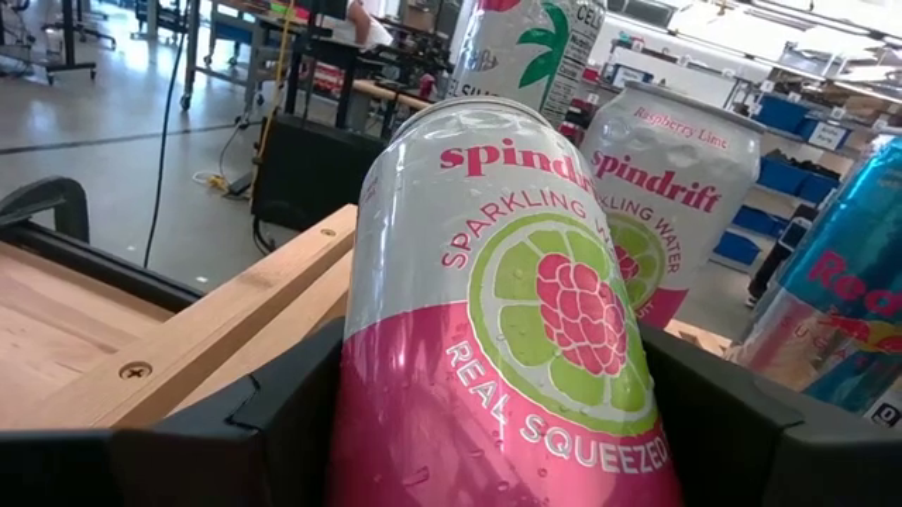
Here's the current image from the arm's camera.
**Question:** If the blue Red Bull can at (822, 344) rolls and bumps the white can at (530, 37), does the white can at (530, 37) get pushed right or left as the camera sees it?
**Answer:** Left.

**Question:** If a pan meant to centre the blue Red Bull can at (822, 344) went the wrong way, which edge of the view would the blue Red Bull can at (822, 344) drift toward, right or left?
**Answer:** Right.

**Question:** Measuring in pixels up from the bottom edge of the photo, is the blue Red Bull can at (822, 344) at a lesser height than the white can at (530, 37)?
**Answer:** Yes.

